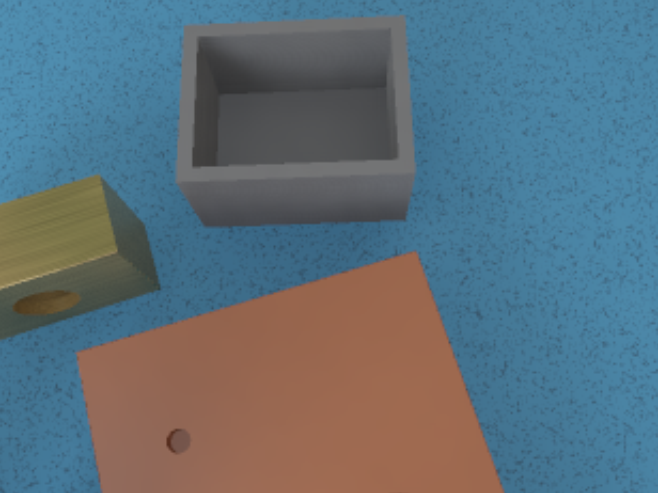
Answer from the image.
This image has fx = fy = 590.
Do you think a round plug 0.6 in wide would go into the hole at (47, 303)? yes
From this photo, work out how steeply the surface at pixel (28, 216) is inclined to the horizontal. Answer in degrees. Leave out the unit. 0
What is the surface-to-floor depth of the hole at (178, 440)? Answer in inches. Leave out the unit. 0.2
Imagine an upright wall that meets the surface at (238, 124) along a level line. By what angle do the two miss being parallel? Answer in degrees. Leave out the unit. 90
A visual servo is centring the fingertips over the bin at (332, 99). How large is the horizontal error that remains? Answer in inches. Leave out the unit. 6.3
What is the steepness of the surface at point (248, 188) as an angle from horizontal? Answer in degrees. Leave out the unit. 88
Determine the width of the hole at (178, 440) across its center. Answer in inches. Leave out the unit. 0.3
